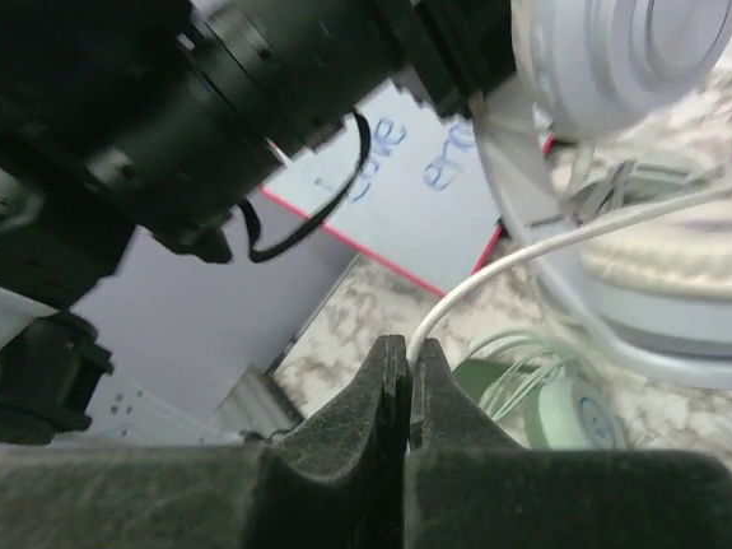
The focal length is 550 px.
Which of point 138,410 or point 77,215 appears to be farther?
point 138,410

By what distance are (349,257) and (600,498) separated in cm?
93.3

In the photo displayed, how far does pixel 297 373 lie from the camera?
0.853 meters

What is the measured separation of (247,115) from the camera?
18.9cm

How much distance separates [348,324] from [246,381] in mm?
219

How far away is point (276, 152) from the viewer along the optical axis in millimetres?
205

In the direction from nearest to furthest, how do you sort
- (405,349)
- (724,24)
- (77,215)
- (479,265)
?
(405,349)
(724,24)
(77,215)
(479,265)

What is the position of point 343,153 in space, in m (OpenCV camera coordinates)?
(-0.027, -0.152, 0.706)

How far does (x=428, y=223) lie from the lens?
0.688m

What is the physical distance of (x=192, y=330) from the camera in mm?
881

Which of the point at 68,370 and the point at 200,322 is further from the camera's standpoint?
the point at 200,322

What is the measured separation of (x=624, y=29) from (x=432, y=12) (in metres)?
0.065

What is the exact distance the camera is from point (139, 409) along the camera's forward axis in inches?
19.61

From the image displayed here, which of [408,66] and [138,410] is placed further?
[138,410]

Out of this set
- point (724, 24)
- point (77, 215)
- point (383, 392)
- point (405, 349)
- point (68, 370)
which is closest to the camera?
point (383, 392)

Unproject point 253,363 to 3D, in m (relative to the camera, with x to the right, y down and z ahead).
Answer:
(-0.183, 0.148, 0.946)

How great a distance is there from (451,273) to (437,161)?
146 millimetres

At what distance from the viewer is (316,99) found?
0.636ft

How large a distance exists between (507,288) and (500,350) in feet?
0.291

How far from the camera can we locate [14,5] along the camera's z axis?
153mm

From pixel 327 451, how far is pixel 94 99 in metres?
0.146

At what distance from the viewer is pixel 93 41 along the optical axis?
164 mm

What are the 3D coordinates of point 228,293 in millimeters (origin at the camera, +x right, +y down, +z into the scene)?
(-210, 30, 886)
